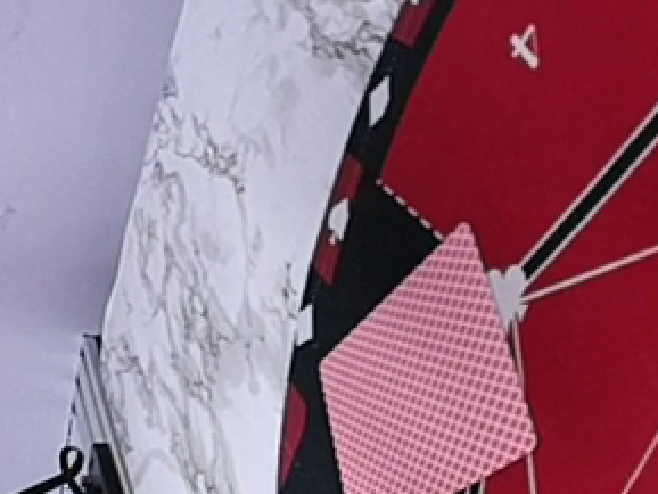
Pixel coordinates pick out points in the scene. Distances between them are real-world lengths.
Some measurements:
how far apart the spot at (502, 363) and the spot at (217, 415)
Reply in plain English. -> The distance of the spot at (502, 363) from the spot at (217, 415) is about 7.8 inches.
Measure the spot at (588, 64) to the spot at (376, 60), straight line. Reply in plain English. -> The estimated distance from the spot at (376, 60) to the spot at (588, 64) is 4.0 inches.
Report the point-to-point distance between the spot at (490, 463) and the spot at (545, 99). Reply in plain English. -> Straight-line distance, the spot at (490, 463) to the spot at (545, 99): 3.5 inches.
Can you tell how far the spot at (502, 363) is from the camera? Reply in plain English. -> The distance from the camera to the spot at (502, 363) is 7.3 inches.
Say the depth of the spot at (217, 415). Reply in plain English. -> The camera is separated from the spot at (217, 415) by 13.9 inches.
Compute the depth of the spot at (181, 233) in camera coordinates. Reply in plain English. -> The range from the camera to the spot at (181, 233) is 16.8 inches.
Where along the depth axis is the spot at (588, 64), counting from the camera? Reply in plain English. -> Seen from the camera, the spot at (588, 64) lies at a depth of 6.7 inches.
